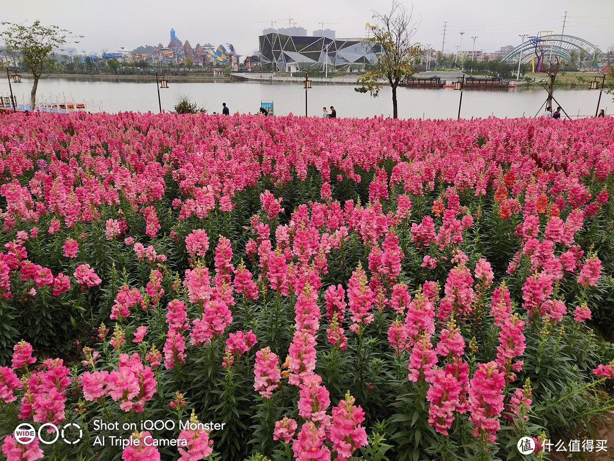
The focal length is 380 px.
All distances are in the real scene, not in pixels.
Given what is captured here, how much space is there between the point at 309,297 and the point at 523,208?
6.44 meters

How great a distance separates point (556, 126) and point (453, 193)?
13.5 meters

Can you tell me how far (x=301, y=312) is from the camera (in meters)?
3.23

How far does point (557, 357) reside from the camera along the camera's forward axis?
4023 mm

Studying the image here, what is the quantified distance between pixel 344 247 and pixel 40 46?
1424 inches

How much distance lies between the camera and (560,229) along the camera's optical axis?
5332mm

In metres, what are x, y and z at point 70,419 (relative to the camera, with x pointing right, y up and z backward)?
(-2.06, -1.64, -3.30)

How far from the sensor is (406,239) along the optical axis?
6.26 meters

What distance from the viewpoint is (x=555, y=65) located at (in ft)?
101

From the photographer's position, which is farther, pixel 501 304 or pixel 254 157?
pixel 254 157

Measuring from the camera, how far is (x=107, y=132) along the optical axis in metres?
14.6

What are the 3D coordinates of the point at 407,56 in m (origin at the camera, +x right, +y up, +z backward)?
(7.16, 12.36, -26.97)

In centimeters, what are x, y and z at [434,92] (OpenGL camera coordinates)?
(2630, 2854, -7869)

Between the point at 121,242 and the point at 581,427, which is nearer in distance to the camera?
the point at 581,427

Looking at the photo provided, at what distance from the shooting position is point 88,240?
673 centimetres

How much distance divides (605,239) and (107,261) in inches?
344

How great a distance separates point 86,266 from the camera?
5.27 metres

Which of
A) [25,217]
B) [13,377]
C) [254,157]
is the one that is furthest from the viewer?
[254,157]

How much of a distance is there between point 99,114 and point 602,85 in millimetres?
38415

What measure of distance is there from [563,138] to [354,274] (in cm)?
1297

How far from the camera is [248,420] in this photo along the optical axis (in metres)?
3.65

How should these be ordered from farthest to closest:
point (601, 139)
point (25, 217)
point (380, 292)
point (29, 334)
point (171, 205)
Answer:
point (601, 139), point (171, 205), point (25, 217), point (29, 334), point (380, 292)

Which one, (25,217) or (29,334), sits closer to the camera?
(29,334)
